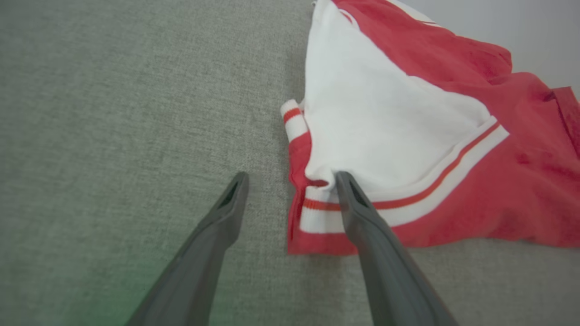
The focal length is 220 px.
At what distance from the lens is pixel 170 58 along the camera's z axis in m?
0.112

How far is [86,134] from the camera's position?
8.4 centimetres

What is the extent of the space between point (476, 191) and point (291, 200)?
11.3cm

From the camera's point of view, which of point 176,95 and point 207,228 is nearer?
point 207,228

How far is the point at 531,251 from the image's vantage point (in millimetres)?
137

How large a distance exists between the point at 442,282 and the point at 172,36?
188 millimetres

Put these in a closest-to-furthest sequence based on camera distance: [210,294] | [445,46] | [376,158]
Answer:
[210,294] < [376,158] < [445,46]

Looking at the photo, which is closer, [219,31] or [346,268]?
[346,268]

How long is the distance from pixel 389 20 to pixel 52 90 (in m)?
0.249

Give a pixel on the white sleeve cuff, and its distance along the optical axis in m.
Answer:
(317, 213), 0.095 m

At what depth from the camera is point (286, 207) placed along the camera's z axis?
0.096 metres

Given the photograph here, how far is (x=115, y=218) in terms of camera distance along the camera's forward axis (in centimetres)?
7.5

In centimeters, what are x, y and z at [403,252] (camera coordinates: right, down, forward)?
(3.3, 2.8, 6.4)

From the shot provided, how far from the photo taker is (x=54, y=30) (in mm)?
100

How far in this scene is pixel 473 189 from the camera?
0.126m

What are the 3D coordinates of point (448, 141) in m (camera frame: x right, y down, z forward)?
(0.098, -0.010, 0.134)

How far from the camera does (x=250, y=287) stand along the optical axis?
0.261 feet

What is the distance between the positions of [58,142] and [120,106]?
0.085 feet
